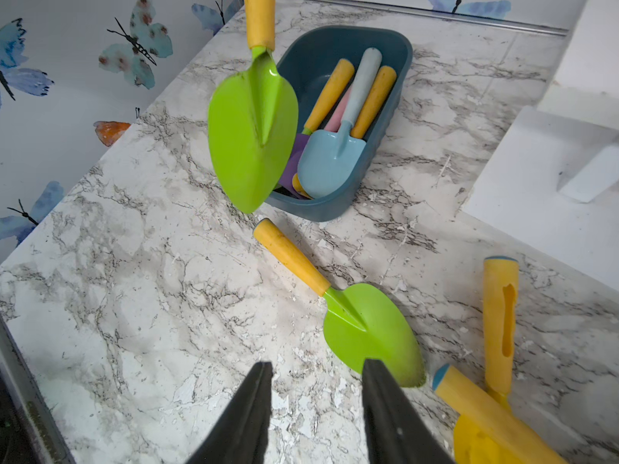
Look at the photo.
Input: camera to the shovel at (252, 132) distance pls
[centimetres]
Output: around 18.4 cm
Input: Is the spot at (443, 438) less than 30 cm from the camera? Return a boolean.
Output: true
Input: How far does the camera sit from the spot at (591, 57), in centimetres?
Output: around 12.9 cm
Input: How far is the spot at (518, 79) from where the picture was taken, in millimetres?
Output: around 326 mm
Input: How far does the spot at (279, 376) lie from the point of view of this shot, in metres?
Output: around 0.259 m
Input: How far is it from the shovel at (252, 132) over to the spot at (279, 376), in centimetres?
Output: around 21.3 cm
